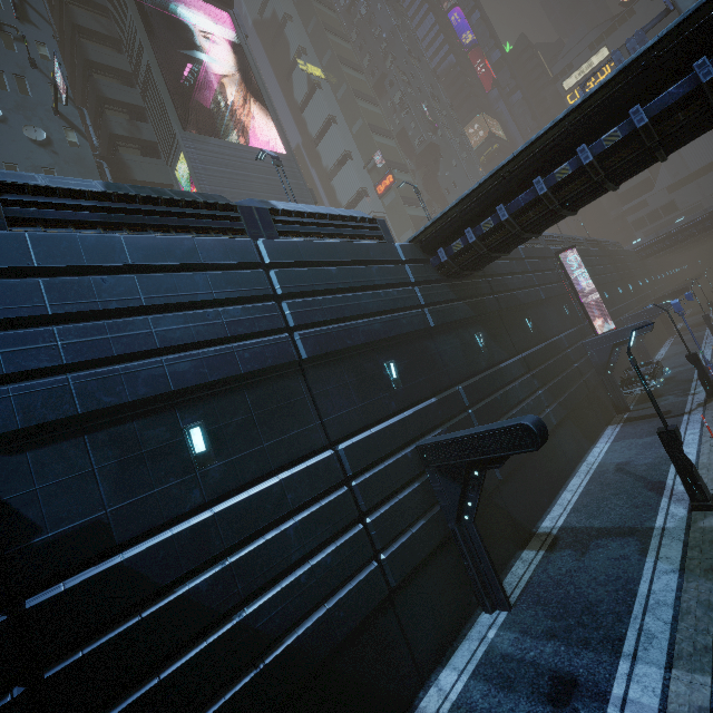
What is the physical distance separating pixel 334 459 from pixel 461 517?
14.1 ft

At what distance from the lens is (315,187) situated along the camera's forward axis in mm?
55469

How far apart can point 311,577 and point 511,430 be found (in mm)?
5509

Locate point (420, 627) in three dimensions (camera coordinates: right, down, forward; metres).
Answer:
(1.59, 6.75, 8.88)

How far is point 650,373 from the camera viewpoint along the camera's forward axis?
73.4ft

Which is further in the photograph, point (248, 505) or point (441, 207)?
point (441, 207)

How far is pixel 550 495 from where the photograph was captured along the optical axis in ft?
48.3

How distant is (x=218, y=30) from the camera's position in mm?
33844

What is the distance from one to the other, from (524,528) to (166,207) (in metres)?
15.2

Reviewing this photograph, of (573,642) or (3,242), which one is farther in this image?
(573,642)

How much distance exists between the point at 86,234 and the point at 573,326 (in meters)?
26.4

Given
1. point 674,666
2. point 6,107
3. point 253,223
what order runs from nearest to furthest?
point 674,666
point 253,223
point 6,107

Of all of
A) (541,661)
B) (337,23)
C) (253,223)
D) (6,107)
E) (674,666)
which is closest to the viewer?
(674,666)

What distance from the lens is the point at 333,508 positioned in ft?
27.3

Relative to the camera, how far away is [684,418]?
17.6 m

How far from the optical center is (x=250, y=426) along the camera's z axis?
26.3 feet

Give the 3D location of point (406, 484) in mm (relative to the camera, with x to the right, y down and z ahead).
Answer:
(1392, 3581, 10008)

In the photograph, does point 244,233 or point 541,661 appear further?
point 244,233

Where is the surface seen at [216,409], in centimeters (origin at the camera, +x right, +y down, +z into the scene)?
(-301, 114, 769)

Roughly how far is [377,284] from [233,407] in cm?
655

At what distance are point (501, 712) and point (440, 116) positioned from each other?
7399 centimetres

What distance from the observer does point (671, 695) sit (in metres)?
6.21

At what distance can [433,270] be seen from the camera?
14805mm
